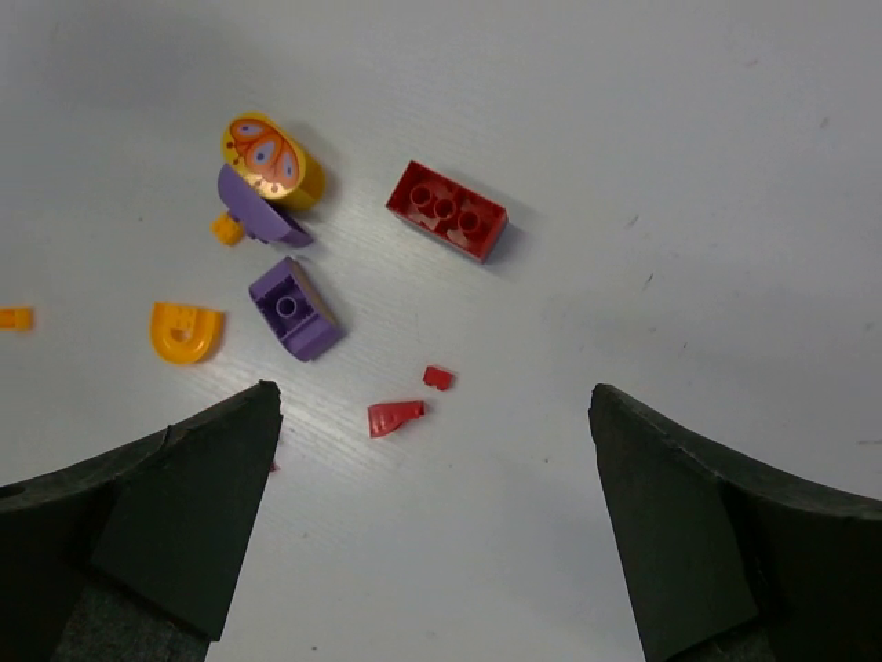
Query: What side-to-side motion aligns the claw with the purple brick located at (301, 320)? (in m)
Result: Left: 0.091m.
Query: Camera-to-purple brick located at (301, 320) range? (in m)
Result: About 0.341m.
